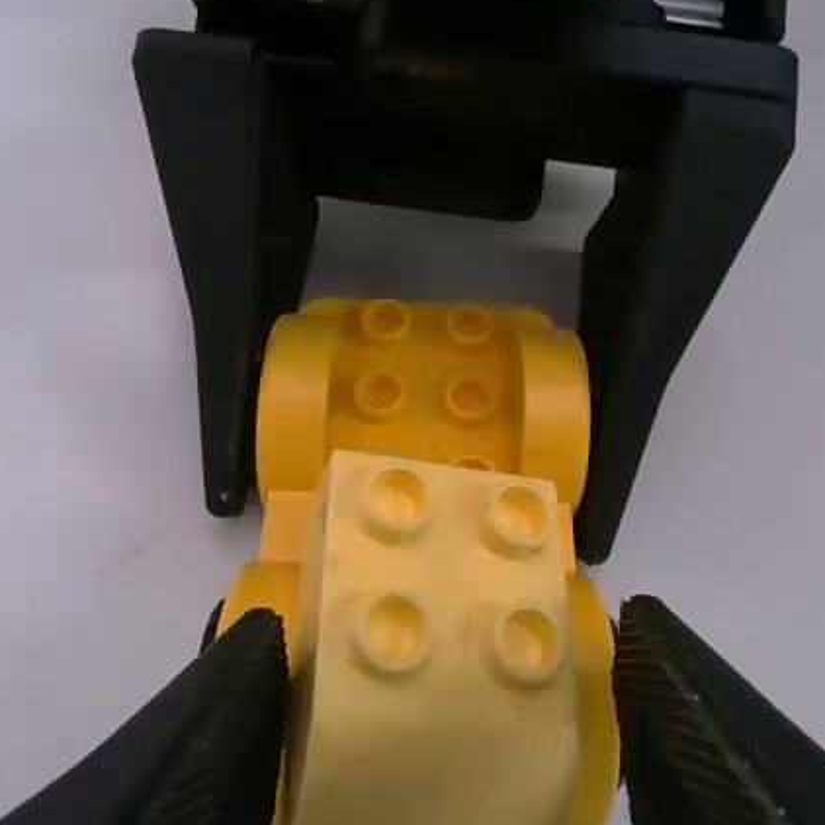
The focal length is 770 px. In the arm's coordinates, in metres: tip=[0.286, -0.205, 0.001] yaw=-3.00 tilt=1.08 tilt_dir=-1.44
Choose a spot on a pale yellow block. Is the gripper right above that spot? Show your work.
Pale yellow block: pixel (429, 716)
Going straight down, the gripper lands at: (452, 645)
Error right in the image ≈ -0.003 m
Error up in the image ≈ -0.010 m
Image right, in the arm's axes = (cos(yaw), sin(yaw)) = (cos(-3.00), sin(-3.00)) = (-0.990, -0.141)
Image up, in the arm's axes = (-sin(yaw), cos(yaw)) = (0.141, -0.990)
Move = error right · image right + error up · image up = -0.003 · (-0.990, -0.141) + (-0.010) · (0.141, -0.990) = (0.002, 0.010) m
Goal = tip + move = (0.286, -0.205) + (0.002, 0.010) = (0.288, -0.195) m
Distance to move = √(0.002² + 0.010²) = 0.010 m
Lined up (within 0.02 m)? 0.010 < 0.02, so yes
